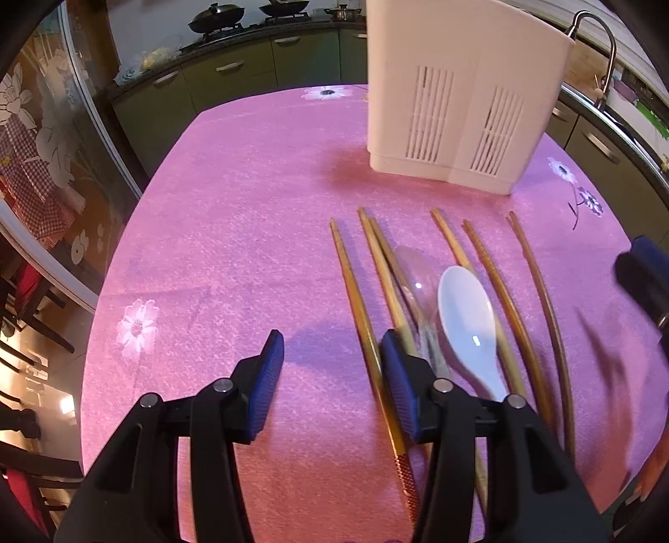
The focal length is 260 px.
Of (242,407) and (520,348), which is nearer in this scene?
(242,407)

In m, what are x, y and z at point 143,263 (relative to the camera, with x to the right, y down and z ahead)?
(-0.147, -0.009, 0.162)

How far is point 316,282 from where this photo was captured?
0.148 m

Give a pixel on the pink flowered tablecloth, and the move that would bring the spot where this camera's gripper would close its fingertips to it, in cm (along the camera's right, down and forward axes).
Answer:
(234,217), offset (-7.2, -7.7, 4.8)

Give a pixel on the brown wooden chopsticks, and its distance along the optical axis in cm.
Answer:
(360,301), 13.9 cm

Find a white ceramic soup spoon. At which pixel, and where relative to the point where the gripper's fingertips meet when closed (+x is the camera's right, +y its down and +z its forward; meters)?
(468, 318), offset (0.072, -0.012, -0.010)

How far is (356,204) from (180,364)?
15.6 cm

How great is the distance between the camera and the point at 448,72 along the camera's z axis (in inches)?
4.30

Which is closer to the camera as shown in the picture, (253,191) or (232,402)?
(232,402)

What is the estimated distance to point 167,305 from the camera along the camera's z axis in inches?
5.62

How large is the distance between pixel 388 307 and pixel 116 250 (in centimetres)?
23.4

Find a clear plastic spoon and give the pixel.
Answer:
(414, 276)

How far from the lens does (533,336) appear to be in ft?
0.395

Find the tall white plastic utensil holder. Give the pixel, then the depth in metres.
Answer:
(460, 96), 0.122 metres

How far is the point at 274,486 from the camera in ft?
0.296

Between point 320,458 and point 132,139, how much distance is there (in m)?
1.524

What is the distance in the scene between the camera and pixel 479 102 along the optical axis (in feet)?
0.395

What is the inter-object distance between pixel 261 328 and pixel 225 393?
63 mm

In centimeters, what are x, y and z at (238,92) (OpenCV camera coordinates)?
(-49.2, -96.7, 104.6)

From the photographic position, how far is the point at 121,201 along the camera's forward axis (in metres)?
0.785

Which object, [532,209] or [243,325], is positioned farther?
[532,209]

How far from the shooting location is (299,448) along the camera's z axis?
0.332ft
